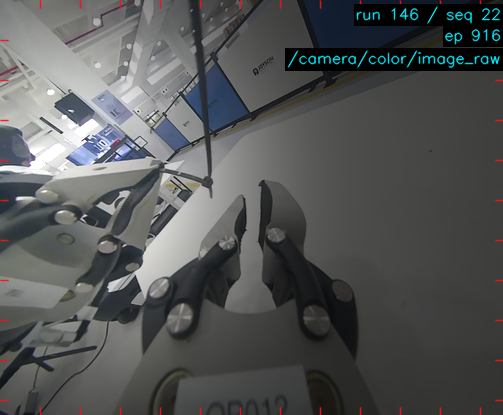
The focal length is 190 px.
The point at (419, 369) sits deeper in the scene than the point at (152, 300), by 49 mm.
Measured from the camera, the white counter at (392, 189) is 206 mm away.
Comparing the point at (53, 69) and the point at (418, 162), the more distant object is the point at (53, 69).
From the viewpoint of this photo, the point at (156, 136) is 4302 mm away.
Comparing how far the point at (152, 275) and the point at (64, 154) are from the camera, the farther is the point at (64, 154).
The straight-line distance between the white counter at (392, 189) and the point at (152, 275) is 464 mm.
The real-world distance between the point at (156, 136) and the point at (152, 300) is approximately 5090 mm.
